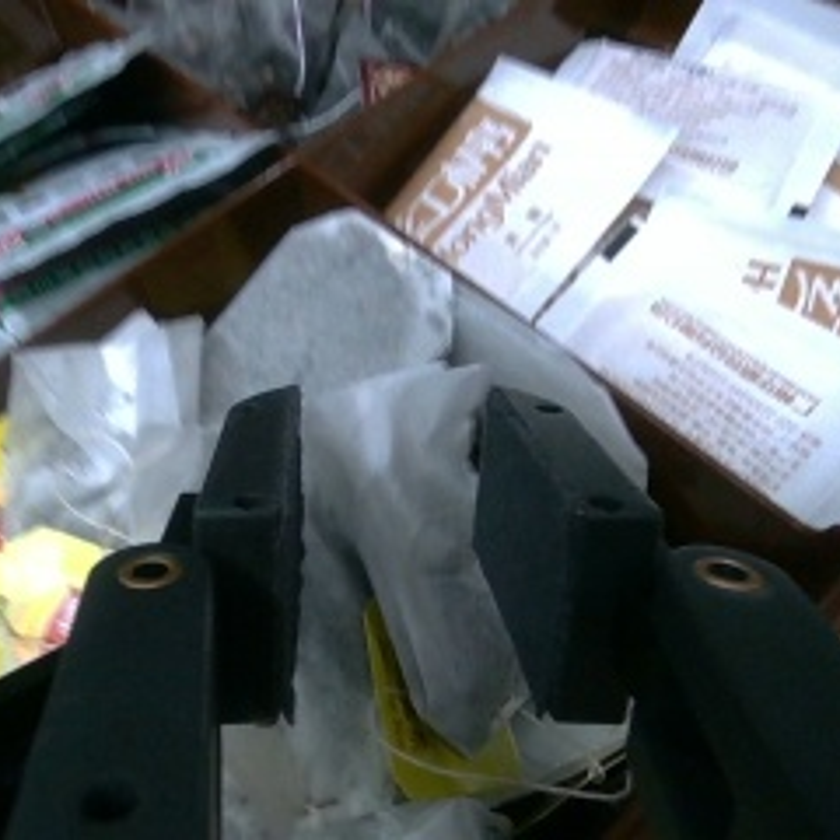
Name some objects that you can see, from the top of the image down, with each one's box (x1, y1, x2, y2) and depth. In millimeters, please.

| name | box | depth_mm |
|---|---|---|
| white paper sachet | [385, 56, 676, 318] | 172 |
| clear plastic wrapper | [7, 312, 206, 546] | 129 |
| yellow tea bag tag | [364, 602, 522, 802] | 103 |

